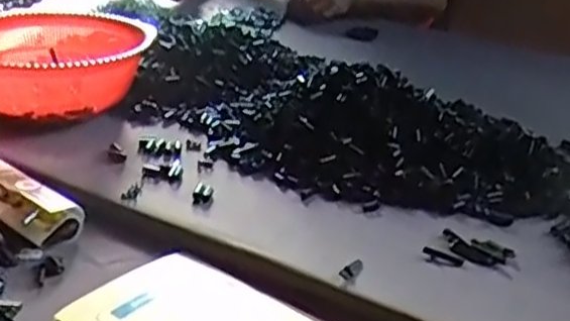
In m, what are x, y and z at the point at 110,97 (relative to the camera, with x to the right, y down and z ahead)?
(-0.204, -0.074, 0.822)

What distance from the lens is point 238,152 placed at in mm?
775

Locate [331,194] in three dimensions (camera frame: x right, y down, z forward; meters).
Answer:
(0.046, 0.034, 0.715)

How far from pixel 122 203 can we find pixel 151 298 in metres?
0.149

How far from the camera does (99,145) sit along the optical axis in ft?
2.545

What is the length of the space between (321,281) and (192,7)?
0.943 metres

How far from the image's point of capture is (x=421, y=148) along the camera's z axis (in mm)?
770

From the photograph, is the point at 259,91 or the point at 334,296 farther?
the point at 259,91

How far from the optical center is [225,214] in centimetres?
66.3

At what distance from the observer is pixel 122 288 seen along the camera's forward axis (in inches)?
21.67

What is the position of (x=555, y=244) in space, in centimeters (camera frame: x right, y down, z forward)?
(24.8, 7.7, 66.2)

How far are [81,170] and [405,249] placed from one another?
0.341 metres

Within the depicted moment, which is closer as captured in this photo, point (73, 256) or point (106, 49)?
point (73, 256)

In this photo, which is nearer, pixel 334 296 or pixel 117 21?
pixel 334 296

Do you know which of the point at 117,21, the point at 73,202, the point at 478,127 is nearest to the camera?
the point at 73,202

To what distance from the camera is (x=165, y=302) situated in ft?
1.767

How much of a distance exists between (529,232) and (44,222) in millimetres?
451

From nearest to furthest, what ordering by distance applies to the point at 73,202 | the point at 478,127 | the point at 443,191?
the point at 73,202 → the point at 443,191 → the point at 478,127

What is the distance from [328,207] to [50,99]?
0.332 m

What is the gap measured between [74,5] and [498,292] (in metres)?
1.049

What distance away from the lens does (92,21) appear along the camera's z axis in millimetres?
976

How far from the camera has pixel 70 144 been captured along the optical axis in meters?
0.789

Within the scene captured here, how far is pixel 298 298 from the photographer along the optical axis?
0.565 m
